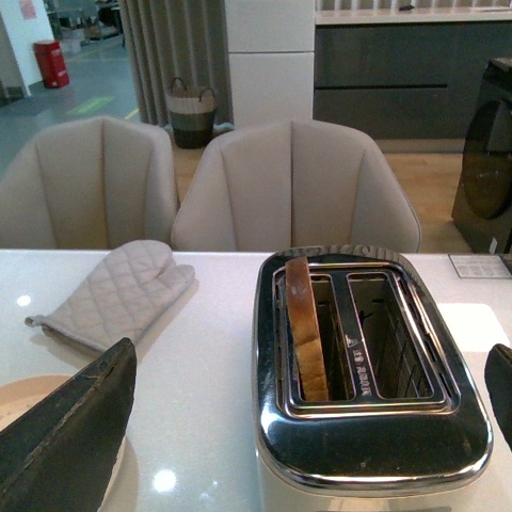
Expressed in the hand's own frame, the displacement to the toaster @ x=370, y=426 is 0.051 meters right, 0.149 meters down and 0.099 meters forward.
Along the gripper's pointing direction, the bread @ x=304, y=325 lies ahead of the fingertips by 0.157 meters.
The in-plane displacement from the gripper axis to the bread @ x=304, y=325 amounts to 0.012 meters right and 0.117 meters down.
